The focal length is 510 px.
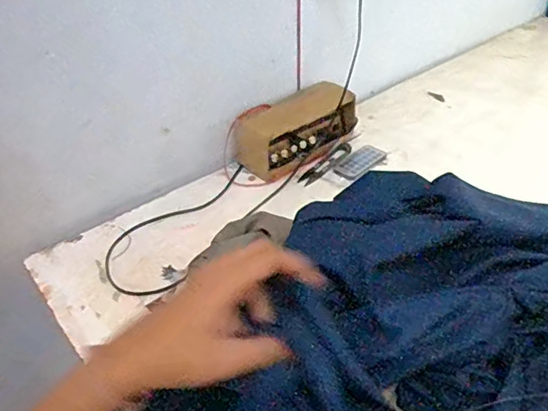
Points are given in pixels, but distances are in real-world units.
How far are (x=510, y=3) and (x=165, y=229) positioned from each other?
876 mm

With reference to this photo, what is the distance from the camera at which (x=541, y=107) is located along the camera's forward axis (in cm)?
85.7

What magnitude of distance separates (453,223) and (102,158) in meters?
0.433

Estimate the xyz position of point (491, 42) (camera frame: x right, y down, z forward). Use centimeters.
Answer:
(45.2, -33.9, 105.8)

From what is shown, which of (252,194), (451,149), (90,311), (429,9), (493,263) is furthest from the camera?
(429,9)

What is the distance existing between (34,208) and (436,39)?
76.1 cm

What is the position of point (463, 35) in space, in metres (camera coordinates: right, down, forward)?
(0.373, -0.334, 1.004)

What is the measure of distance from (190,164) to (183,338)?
42.4 cm

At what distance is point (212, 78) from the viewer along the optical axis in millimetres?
671

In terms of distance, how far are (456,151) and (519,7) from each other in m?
0.527

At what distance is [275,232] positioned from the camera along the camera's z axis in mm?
526

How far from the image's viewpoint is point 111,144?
64.7cm

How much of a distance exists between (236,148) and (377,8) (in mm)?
337

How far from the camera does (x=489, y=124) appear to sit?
818mm

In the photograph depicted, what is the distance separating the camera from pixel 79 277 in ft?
1.963

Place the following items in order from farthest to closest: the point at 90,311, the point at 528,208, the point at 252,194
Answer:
1. the point at 252,194
2. the point at 90,311
3. the point at 528,208

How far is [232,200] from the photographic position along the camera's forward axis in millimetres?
692

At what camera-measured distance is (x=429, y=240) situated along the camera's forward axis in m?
0.445

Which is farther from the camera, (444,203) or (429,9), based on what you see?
(429,9)

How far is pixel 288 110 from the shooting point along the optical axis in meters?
0.732

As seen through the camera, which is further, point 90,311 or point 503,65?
point 503,65

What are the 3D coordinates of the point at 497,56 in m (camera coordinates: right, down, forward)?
(0.443, -0.296, 1.010)
